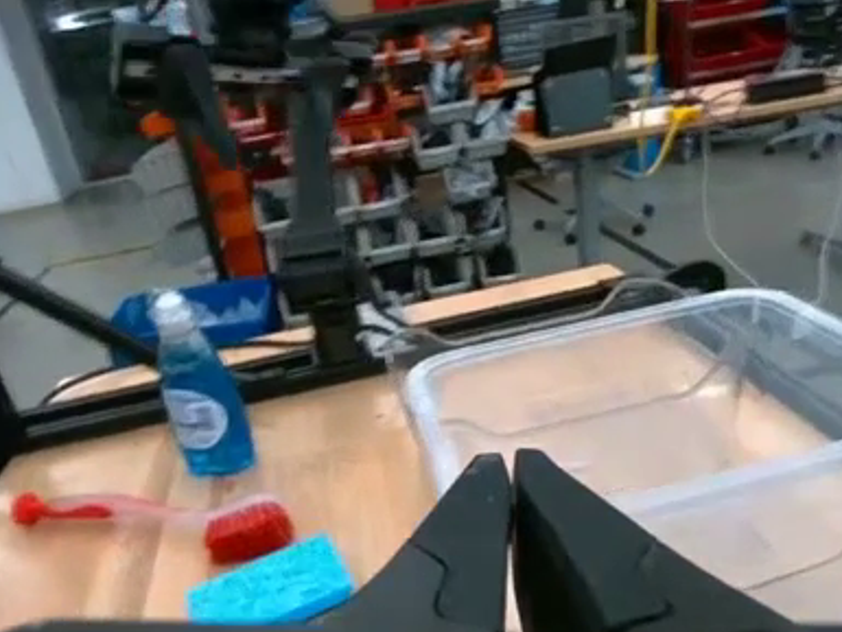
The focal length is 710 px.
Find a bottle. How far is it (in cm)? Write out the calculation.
Pixel: (202, 399)
Edges: (168, 291), (225, 473)
Size in pixels = sqrt((225 - 168)^2 + (473 - 291)^2) = 191 px
Physical size ≈ 16.8 cm
Depth = focal length * physical size / size in pixels = 710 * 16.8 / 191 = 62.5 cm
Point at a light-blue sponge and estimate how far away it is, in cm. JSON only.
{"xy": [289, 584], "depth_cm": 47.3}
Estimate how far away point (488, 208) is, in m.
2.324
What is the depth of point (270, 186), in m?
2.308
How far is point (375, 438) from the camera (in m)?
0.657
